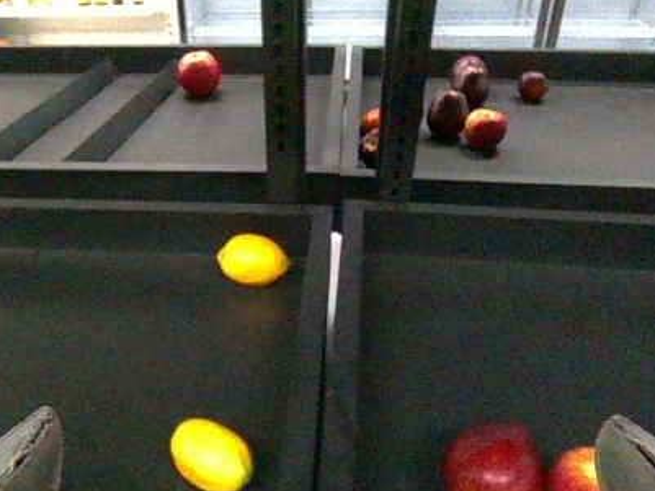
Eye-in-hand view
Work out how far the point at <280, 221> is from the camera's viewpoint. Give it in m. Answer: Approx. 0.864 meters
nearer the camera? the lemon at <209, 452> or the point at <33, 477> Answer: The point at <33, 477>
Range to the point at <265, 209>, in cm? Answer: Approx. 86.6 centimeters
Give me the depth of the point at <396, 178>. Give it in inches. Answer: Approx. 34.5 inches
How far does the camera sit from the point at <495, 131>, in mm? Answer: Approx. 1179 millimeters
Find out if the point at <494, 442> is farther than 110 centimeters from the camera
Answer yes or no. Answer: No
